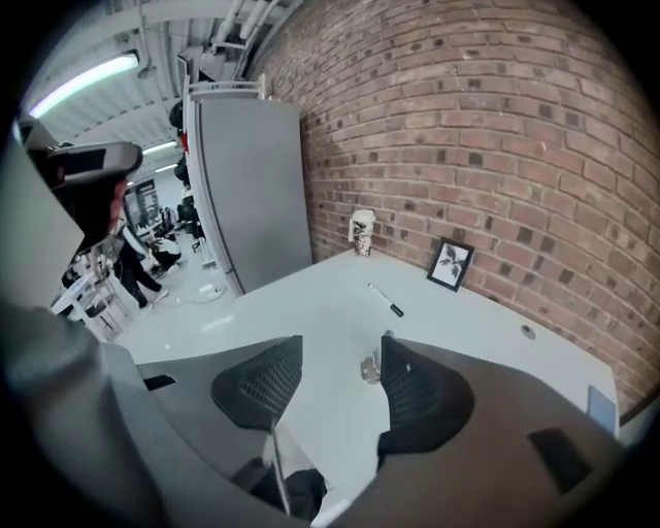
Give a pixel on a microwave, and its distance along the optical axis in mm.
No microwave in this image
